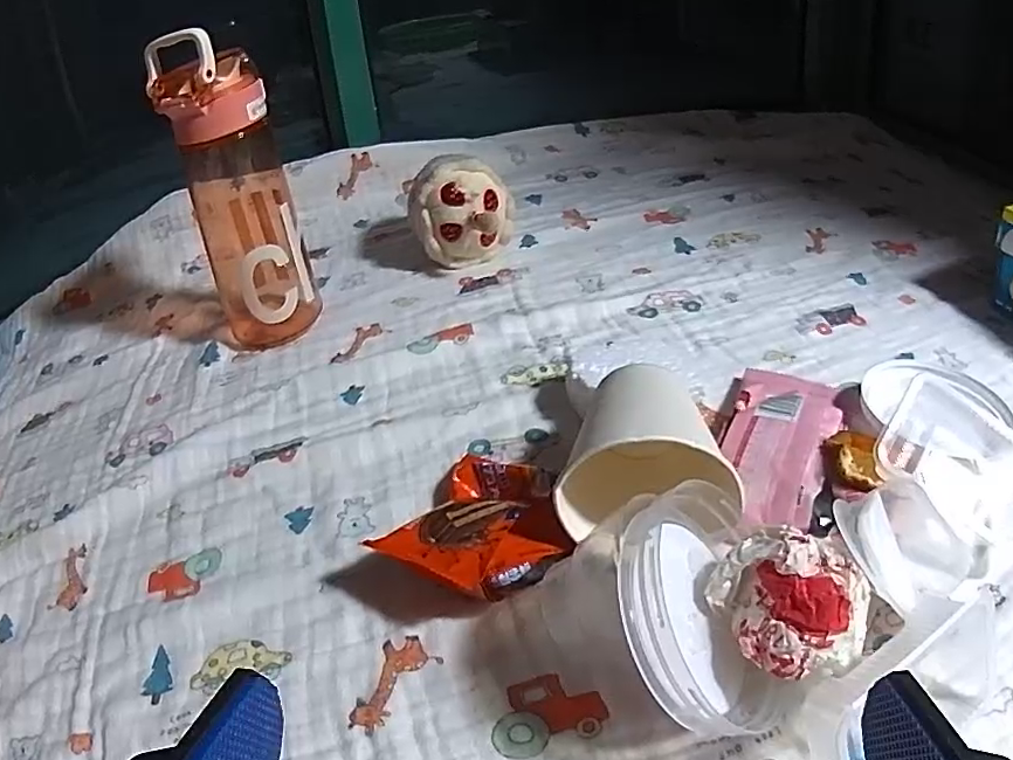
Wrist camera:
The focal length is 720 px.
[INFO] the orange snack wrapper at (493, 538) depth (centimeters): 30
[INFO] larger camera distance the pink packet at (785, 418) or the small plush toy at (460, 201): small plush toy
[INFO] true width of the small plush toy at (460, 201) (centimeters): 8
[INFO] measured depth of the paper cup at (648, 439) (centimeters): 28
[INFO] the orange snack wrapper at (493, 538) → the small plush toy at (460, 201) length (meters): 0.31
